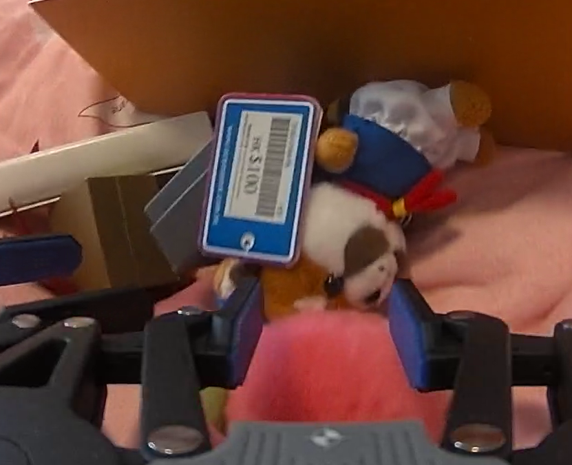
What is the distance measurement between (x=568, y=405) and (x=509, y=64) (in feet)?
0.47

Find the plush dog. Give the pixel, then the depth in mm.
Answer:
(351,256), 183 mm

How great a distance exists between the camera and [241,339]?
0.346ft

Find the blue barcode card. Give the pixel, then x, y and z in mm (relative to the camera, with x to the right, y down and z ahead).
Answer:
(261,178), at (-9, -19, 185)

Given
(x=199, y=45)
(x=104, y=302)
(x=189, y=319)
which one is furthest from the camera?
(x=199, y=45)

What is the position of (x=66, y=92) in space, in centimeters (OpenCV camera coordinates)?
(-16.0, -9.6, 34.0)

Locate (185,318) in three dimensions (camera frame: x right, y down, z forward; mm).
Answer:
(-20, 17, 101)

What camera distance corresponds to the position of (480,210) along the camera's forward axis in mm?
214

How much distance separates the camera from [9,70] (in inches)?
13.79

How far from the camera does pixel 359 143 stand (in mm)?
188

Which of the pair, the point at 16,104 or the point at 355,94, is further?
the point at 16,104

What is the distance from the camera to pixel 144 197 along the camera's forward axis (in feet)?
0.88

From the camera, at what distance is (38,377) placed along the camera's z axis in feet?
0.26

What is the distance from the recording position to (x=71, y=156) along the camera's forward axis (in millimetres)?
277

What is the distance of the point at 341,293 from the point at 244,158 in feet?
0.20

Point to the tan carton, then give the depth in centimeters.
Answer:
(116,226), 25.1 centimeters

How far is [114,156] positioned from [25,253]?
0.360ft

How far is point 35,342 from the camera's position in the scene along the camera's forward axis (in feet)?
0.28

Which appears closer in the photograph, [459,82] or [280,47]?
[459,82]

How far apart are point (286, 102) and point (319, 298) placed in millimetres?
72
